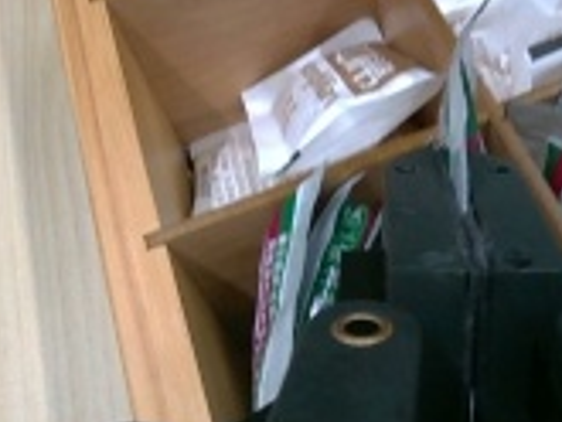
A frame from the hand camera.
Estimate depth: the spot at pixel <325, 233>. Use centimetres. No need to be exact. About 13 centimetres
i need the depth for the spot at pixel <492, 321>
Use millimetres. About 77 millimetres
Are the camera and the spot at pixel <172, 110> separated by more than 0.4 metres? Nope
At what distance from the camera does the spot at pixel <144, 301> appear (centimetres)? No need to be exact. About 14 centimetres
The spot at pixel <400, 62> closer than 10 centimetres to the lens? Nope
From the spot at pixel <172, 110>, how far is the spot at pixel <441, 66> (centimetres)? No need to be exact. About 9 centimetres
